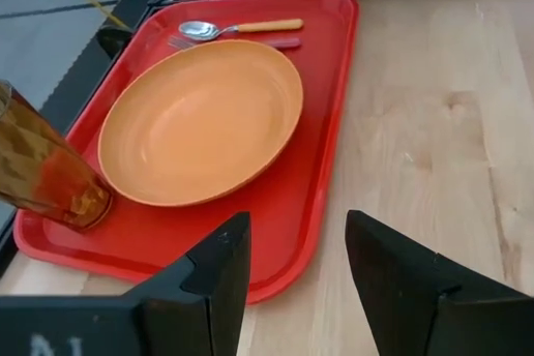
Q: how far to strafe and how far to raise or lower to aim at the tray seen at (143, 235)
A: 0.145 metres to the left / 0.129 metres down
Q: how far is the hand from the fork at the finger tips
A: ~0.414 metres
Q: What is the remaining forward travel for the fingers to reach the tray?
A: ~0.216 metres
